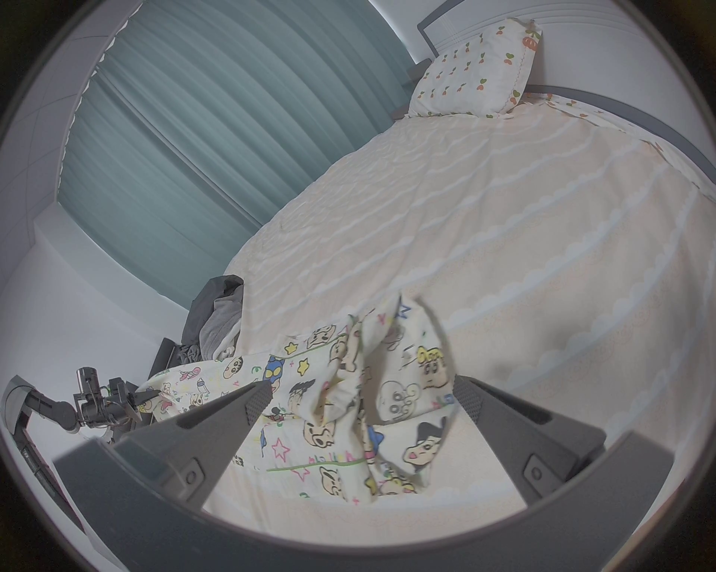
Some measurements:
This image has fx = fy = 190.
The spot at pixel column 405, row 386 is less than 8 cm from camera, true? No.
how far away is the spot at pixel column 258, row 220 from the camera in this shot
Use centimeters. Depth: 146.2 cm.
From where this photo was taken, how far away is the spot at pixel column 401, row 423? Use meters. Roughly 0.144 m.
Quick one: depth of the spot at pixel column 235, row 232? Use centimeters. 146.3 cm.
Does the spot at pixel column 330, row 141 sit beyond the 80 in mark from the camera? No.
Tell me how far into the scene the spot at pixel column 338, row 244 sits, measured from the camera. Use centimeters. Somewhere near 40.8 cm.
